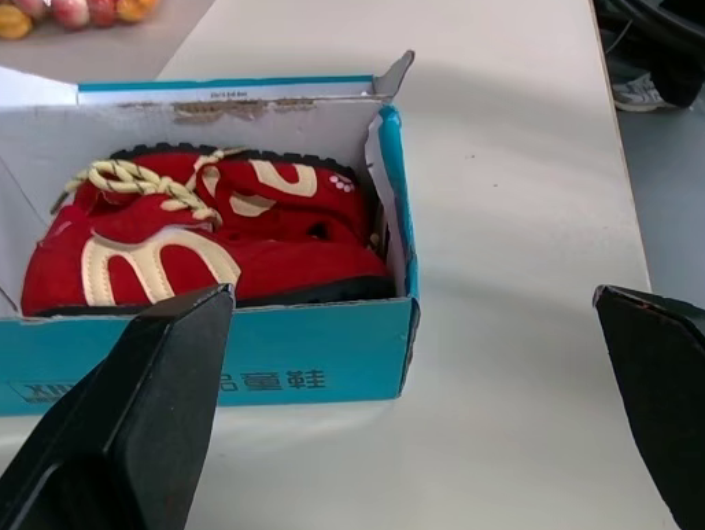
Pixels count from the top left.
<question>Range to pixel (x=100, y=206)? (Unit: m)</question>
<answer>0.285 meters</answer>
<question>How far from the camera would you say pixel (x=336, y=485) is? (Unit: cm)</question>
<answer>25.3 centimeters</answer>
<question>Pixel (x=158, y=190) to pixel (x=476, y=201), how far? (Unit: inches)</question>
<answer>8.2 inches</answer>
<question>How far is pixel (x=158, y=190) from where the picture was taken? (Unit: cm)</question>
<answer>28.1 centimeters</answer>
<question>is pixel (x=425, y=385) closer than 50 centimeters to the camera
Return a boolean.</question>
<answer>True</answer>
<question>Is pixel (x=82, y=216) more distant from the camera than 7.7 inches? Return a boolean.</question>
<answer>True</answer>
